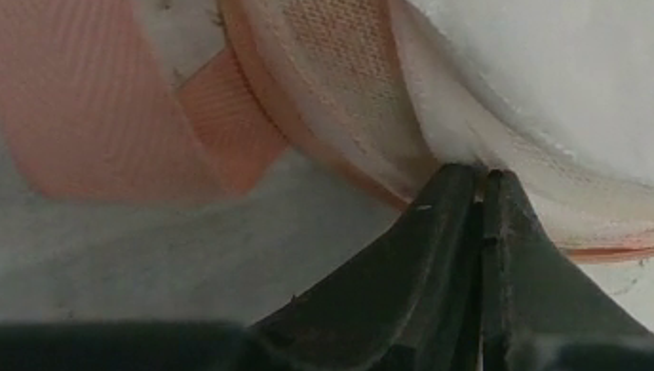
The surface at (227, 61) is at a depth of 132 mm.
The surface at (196, 198) is at a depth of 138 mm.
The surface at (289, 238) is at a depth of 151 mm.
The surface at (346, 292) is at a depth of 91 mm.
